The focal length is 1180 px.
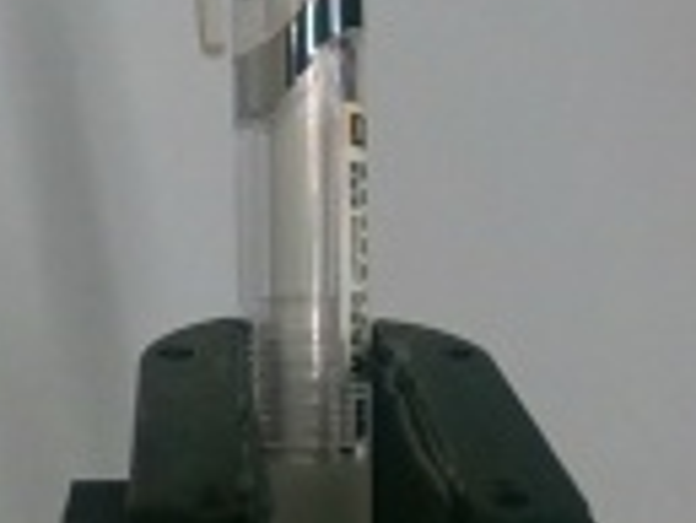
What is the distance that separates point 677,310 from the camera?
1.053ft

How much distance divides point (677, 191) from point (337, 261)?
0.253 m

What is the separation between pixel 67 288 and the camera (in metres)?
0.182

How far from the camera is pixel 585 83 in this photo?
0.988ft

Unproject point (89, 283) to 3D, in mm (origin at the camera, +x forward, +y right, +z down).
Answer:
(185, -42, 4)

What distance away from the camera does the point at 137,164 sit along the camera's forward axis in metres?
0.195

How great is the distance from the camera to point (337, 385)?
0.297ft

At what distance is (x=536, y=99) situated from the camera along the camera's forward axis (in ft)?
0.935

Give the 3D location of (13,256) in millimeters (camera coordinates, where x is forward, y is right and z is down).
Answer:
(175, -51, -1)

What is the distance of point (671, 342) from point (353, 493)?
0.791 ft

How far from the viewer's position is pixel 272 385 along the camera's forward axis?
0.090 meters

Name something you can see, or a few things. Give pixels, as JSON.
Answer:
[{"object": "slim clear plastic pen", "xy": [304, 250]}]

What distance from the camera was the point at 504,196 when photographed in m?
0.271
